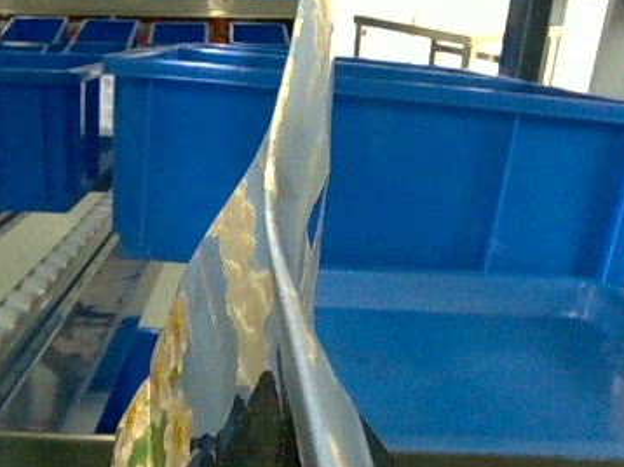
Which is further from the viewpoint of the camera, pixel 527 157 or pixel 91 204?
pixel 91 204

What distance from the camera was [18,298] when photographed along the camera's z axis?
73.5 cm

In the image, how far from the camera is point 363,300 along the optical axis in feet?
1.808

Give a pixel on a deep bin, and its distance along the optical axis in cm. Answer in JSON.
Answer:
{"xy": [480, 166], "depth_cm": 54.4}

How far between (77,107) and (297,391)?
72.7cm

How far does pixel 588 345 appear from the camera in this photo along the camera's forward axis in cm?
53.0

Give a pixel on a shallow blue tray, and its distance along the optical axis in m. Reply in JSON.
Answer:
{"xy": [532, 365], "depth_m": 0.498}

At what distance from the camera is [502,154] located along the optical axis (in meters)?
0.543

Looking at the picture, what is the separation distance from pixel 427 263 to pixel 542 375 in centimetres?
12.3

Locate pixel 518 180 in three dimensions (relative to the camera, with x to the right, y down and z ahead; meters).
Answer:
(0.156, -0.040, 0.551)

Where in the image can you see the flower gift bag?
(223, 265)

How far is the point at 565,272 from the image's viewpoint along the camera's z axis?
57.8 centimetres

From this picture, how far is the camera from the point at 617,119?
1.767 ft

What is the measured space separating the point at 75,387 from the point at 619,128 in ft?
1.476

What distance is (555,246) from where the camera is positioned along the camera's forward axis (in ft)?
1.869

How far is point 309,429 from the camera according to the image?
7.9 centimetres

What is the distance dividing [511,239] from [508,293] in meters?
0.042

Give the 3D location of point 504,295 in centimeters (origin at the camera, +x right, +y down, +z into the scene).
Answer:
(14.9, 4.9, 56.4)
